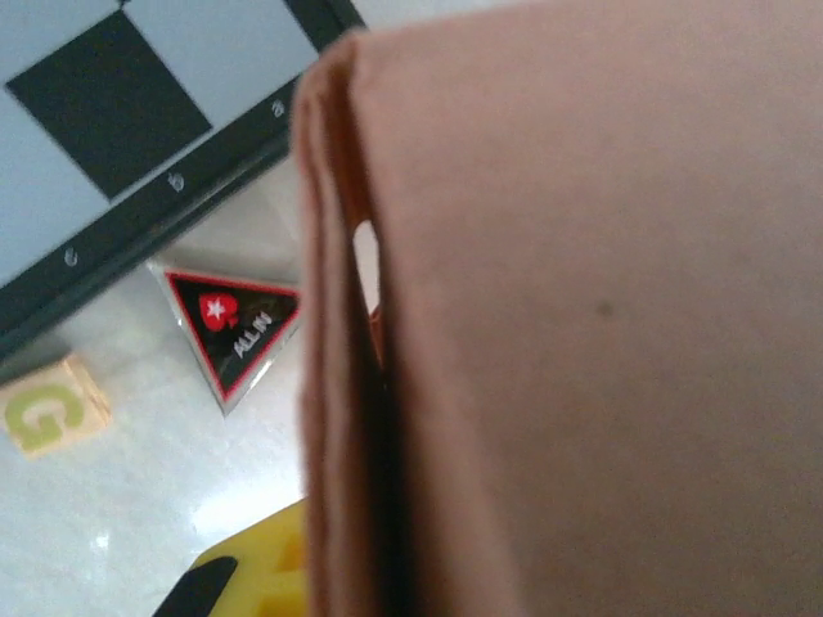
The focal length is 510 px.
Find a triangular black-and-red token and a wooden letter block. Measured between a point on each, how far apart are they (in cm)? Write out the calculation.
Triangular black-and-red token: at (238, 321), depth ~ 20.6 cm
Wooden letter block: at (52, 409), depth ~ 18.5 cm
Difference in the image plane ~ 7.0 cm
Depth difference = 20.6 - 18.5 = 2.1 cm
Straight-line distance = sqrt(difference in the image plane**2 + depth difference**2) = sqrt(7.0**2 + 2.1**2) = 7.3 cm
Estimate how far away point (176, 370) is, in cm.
20.9
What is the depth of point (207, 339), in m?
0.203
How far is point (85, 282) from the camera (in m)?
0.156
